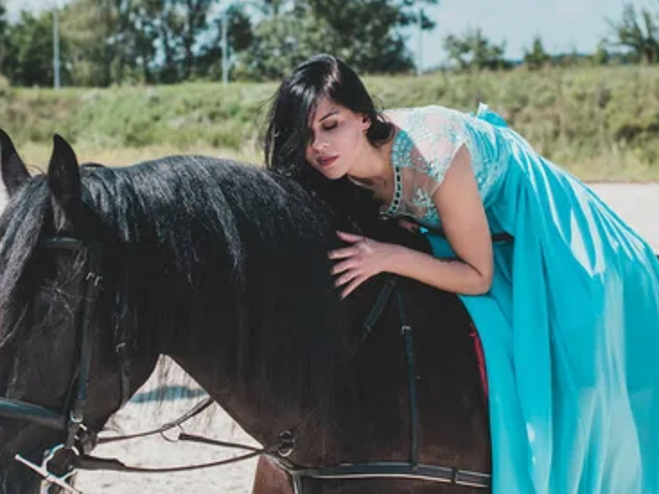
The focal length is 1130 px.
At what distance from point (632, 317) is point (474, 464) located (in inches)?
23.4

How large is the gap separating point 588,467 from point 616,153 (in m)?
24.0

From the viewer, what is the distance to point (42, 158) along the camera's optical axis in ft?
81.8

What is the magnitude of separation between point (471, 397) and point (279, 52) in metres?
51.6

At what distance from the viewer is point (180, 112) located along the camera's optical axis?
38663mm

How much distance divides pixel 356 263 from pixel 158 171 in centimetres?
50

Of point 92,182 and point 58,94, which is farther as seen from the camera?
point 58,94

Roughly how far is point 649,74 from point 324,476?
92.6 feet

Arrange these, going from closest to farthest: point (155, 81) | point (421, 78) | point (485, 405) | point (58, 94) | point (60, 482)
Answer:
point (60, 482), point (485, 405), point (421, 78), point (58, 94), point (155, 81)

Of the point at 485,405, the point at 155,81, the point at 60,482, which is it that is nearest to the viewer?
the point at 60,482

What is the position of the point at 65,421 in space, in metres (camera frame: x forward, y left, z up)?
(2.30, 0.53, -0.35)

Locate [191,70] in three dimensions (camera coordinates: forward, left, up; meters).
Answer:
(63.12, 7.76, 9.88)

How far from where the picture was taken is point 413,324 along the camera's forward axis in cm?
277

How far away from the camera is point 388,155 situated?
2804mm

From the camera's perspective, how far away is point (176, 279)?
95.9 inches

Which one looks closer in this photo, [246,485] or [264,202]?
[264,202]

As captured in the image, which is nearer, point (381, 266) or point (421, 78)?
point (381, 266)

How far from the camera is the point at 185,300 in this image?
2.46m

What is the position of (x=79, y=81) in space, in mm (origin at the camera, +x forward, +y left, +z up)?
(61739, 13699, 9064)

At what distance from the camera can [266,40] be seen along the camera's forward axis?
54210 millimetres

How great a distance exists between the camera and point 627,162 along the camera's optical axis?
81.0ft

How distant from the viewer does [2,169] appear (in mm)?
2537

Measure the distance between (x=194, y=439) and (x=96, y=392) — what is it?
1.42ft
